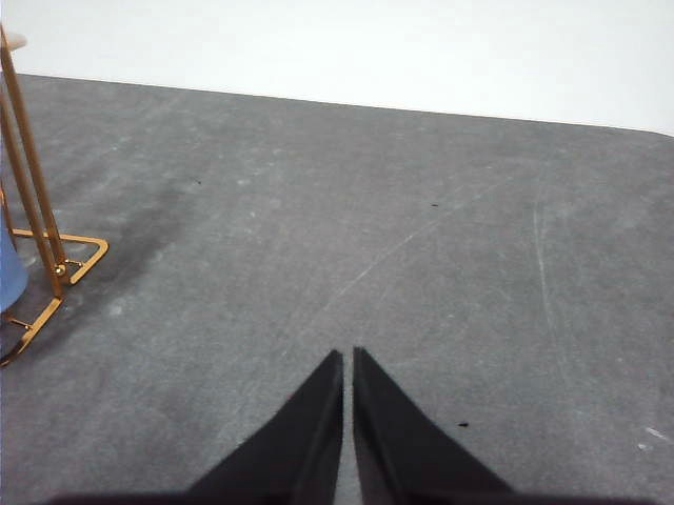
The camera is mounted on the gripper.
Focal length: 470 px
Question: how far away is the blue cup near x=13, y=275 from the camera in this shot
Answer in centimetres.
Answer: Around 25.7 cm.

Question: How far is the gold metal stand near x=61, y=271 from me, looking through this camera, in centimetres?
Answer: Around 30.2 cm.

